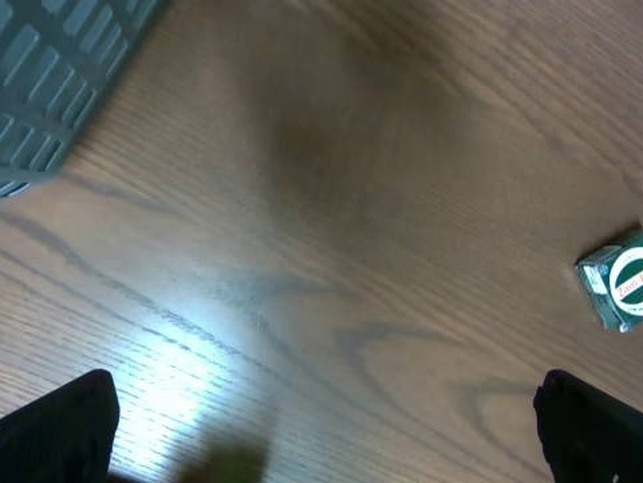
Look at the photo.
How far from the camera would you say the point at column 411, row 291 is?
Answer: Approx. 34.8 cm.
the depth at the point at column 575, row 22?
Answer: Approx. 36.6 cm.
The point at column 323, row 78 is how far from the camera?
Answer: Approx. 33.5 cm.
Please report how much more distance separates the camera from the point at column 283, row 346 than from the point at column 110, row 46.
Answer: Approx. 7.4 cm.
Straight-line distance, the point at column 243, row 360 to the point at column 110, row 46?
Answer: Approx. 22.9 cm.
Between the point at column 575, row 22 and the point at column 283, row 346, what's the distance?
Answer: Approx. 36.4 cm.
Please compute the straight-line distance between the point at column 323, row 78 and the point at column 377, row 156.
Answer: Approx. 7.2 cm.
